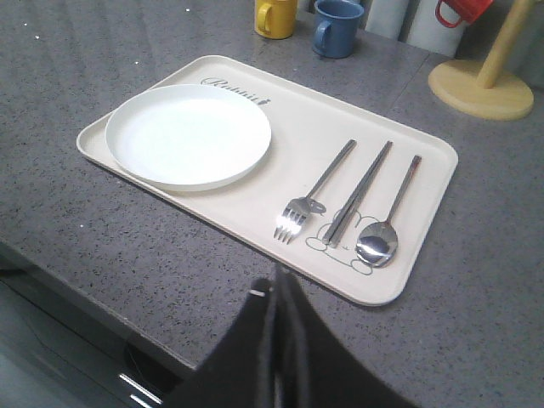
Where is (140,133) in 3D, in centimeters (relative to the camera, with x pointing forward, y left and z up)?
(48.9, 15.0, 7.0)

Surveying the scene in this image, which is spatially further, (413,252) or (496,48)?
(496,48)

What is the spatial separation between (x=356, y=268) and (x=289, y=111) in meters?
0.247

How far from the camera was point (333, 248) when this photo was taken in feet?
1.306

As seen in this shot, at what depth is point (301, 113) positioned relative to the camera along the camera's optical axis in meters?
0.549

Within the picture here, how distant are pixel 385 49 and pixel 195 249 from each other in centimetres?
49.9

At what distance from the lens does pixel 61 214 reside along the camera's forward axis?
40.4 centimetres

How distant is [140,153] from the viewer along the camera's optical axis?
466 millimetres

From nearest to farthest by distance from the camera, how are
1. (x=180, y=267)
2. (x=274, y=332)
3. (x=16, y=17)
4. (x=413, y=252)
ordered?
(x=274, y=332) < (x=180, y=267) < (x=413, y=252) < (x=16, y=17)

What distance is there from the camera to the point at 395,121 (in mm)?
557

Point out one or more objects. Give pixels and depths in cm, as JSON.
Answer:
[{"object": "cream tray", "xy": [425, 162], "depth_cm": 49.8}, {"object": "spoon", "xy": [376, 244], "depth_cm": 39.6}, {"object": "knife", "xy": [361, 189], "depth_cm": 45.6}, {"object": "fork", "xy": [319, 184], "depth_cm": 44.8}]

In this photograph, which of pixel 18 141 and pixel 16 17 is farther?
pixel 16 17

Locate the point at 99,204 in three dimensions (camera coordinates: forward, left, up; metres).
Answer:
(0.416, 0.169, -0.010)

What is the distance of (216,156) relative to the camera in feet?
1.542

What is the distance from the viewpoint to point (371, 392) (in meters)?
0.064

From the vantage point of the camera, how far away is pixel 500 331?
1.160 ft

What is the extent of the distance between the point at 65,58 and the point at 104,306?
0.414 meters

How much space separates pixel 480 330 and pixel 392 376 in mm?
93
